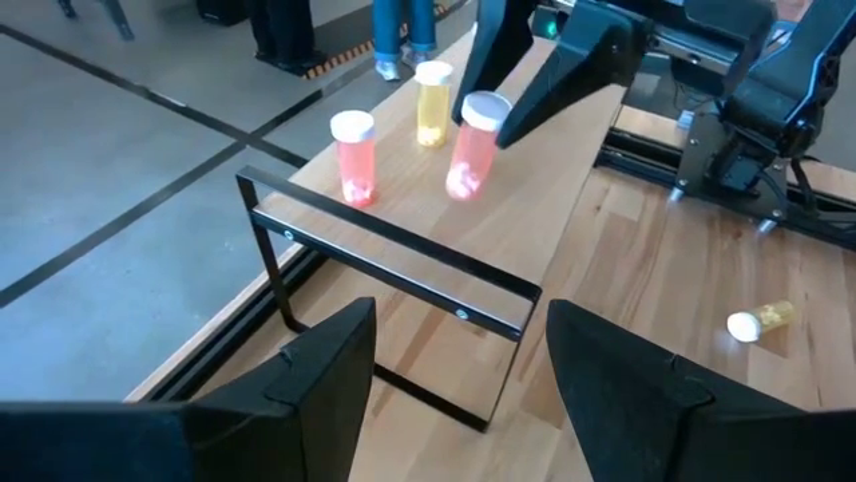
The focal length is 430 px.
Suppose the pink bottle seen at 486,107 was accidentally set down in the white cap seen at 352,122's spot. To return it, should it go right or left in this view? right
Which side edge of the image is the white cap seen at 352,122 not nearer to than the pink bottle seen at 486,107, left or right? right
